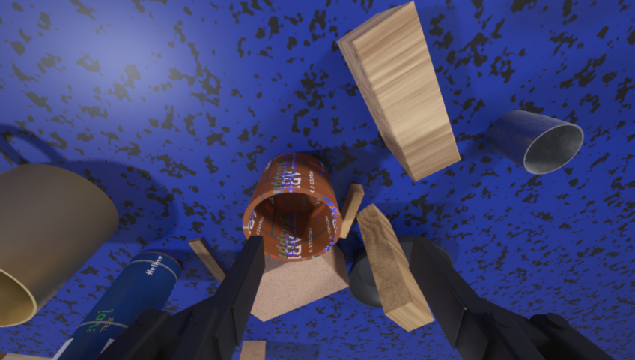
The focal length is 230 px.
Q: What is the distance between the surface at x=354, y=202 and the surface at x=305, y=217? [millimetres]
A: 49 mm
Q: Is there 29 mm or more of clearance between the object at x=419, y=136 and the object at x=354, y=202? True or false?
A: true
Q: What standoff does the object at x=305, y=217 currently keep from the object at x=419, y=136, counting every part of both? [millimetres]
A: 53 mm
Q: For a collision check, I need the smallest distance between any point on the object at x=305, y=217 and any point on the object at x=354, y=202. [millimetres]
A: 19 mm
